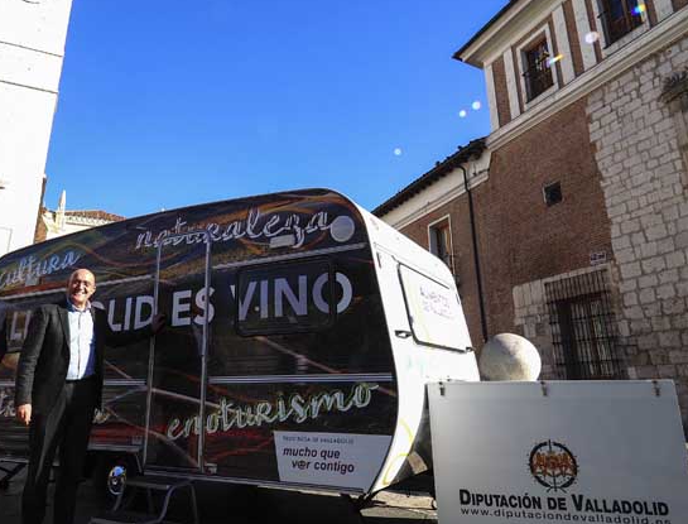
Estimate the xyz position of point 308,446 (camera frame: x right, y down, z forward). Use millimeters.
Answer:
(-262, 1191, 3553)

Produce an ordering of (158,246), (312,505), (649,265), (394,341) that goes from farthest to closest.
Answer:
(649,265)
(312,505)
(158,246)
(394,341)

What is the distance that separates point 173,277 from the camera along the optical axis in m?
4.23

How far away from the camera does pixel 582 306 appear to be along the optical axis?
44.9 feet

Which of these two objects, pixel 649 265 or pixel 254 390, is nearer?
pixel 254 390

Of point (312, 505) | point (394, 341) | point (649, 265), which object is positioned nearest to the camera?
point (394, 341)

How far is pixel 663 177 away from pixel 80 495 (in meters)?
12.2

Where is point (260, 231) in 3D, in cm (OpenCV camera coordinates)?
(-67, -24, 401)

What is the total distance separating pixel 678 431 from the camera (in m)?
3.59

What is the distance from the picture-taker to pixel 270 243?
156 inches

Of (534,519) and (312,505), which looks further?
(312,505)

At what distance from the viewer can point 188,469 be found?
3.85 m

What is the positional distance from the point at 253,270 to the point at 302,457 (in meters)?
1.33

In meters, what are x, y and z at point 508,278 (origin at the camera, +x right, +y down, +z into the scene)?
(4.45, 0.38, 15.71)

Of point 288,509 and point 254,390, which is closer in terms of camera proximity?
point 254,390

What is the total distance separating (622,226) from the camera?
12.7 metres

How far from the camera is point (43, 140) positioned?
1627 cm

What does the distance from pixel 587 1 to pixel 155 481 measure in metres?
15.5

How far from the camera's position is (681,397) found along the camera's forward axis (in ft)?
38.5

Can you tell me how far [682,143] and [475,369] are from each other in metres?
9.23

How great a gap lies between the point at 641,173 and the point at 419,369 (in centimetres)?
1069

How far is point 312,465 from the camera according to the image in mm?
3526

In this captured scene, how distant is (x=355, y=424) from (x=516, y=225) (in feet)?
42.7
